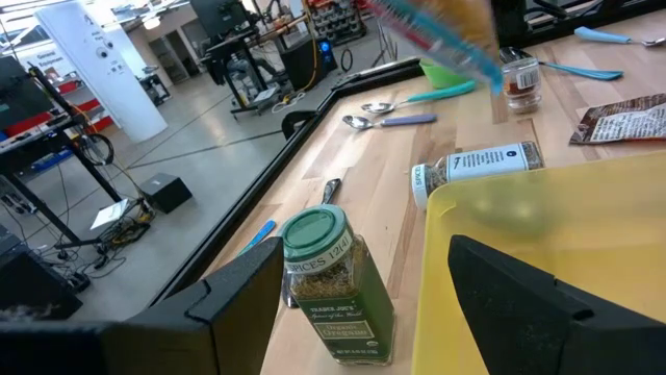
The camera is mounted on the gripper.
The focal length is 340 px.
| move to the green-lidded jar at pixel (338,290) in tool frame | Left: 1 centimeter / down: 6 centimeters / forward: 7 centimeters |
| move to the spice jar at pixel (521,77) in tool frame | Right: 21 centimeters / up: 5 centimeters / forward: 32 centimeters |
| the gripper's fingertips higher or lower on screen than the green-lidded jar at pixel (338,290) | Higher |
